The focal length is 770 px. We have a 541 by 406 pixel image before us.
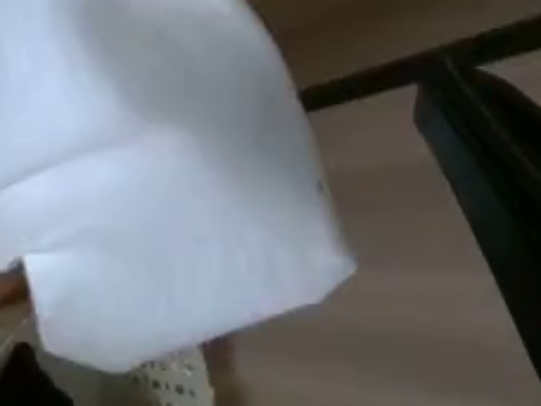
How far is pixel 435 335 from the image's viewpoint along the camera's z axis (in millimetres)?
1071

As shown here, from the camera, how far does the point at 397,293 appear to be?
3.580ft

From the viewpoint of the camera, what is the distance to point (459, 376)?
1068 millimetres

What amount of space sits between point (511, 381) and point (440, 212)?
0.697 ft

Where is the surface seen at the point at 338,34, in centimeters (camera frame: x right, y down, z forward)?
(8.3, -21.3, 98.9)

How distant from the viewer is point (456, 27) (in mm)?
854

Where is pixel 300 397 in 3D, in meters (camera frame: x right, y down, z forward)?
(0.042, 0.328, 1.378)

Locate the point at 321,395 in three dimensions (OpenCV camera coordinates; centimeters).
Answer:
(7.4, 30.9, 132.3)

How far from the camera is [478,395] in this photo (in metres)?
1.056

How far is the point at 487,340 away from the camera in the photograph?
3.309 ft

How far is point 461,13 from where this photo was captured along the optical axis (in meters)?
0.846

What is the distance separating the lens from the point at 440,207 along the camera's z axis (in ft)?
3.192

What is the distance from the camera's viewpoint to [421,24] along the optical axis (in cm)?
88.9
